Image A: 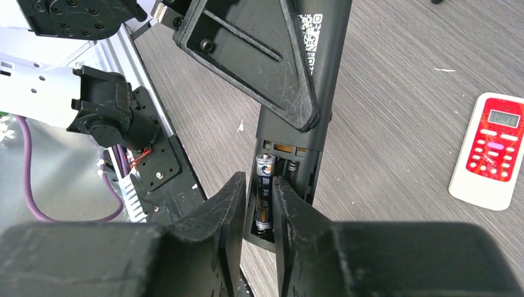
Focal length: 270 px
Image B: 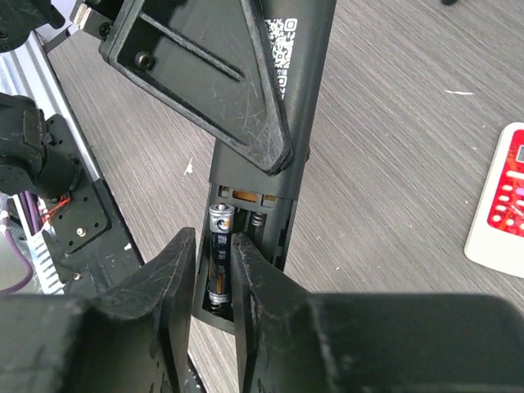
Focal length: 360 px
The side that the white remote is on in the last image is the right.
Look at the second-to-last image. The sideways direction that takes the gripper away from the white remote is left.
